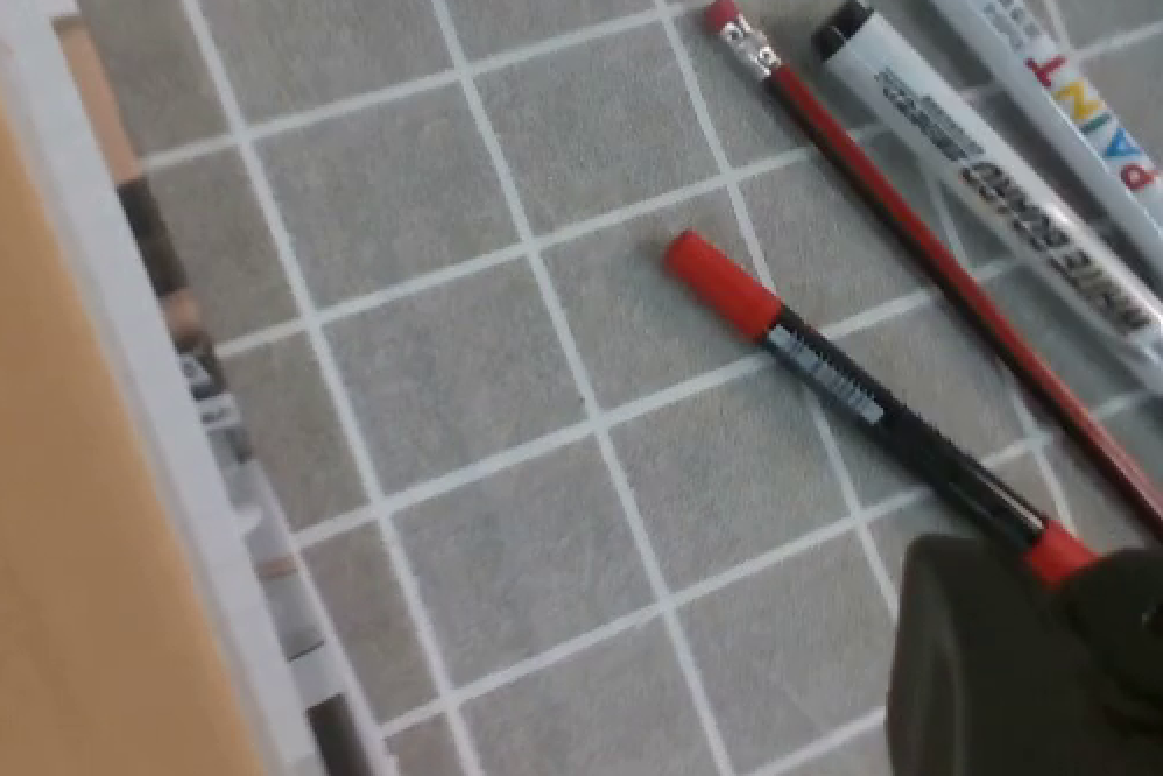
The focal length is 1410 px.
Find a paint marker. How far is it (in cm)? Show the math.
Pixel: (1091, 159)
Edges: (1103, 207), (1154, 166)
Size in pixels = sqrt((1154 - 1103)^2 + (207 - 166)^2) = 65 px
Actual size ≈ 1.4 cm
Distance = focal length * actual size / size in pixels = 1410 * 1.4 / 65 = 30.4 cm
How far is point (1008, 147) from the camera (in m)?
0.310
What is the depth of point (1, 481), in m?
0.227
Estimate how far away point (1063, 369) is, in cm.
32.0
